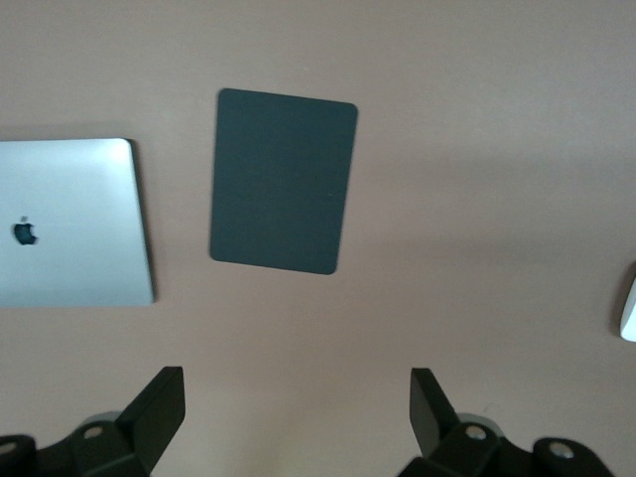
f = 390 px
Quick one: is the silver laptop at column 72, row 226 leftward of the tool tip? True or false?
True
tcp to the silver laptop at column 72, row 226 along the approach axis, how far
Still 0.318 meters.
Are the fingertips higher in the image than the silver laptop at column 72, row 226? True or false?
False.
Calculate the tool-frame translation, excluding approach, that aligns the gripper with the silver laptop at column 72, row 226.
Move 0.301 meters to the left and 0.055 meters up.
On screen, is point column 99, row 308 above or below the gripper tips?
In the camera image, point column 99, row 308 is above the gripper tips.
